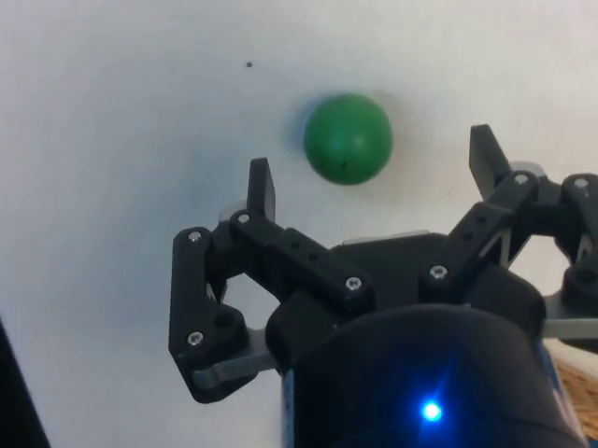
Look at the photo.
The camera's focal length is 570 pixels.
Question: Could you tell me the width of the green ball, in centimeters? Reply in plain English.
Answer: Looks like 4.2 cm.

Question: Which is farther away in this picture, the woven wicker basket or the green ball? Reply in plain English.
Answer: The woven wicker basket is deeper.

